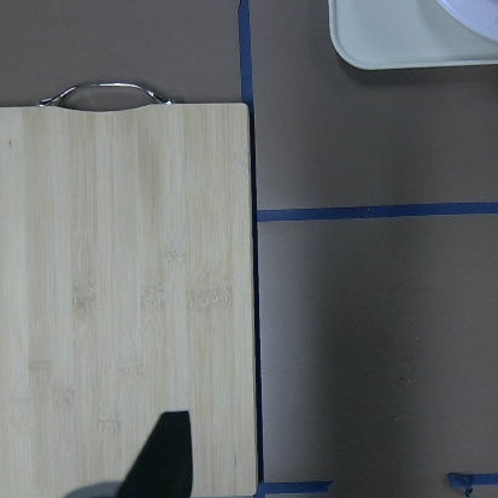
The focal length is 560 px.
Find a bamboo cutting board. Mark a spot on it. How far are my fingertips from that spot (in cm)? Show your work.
Where the fingertips would meet: at (356, 424), depth ≈ 16.0 cm
Bamboo cutting board: at (107, 221), depth ≈ 47.0 cm
Ahead = object depth - fingertip depth = 47.0 - 16.0 = 31.0 cm
Right of the fingertips ≈ -18.5 cm
Down from the fingertips ≈ -6.0 cm
Total distance = √(ahead² + right² + down²) = √(31.0² + (-18.5)² + (-6.0)²) = 36.6 cm
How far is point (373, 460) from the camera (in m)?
0.490
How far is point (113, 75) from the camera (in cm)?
47.7
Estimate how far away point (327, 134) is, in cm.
48.1
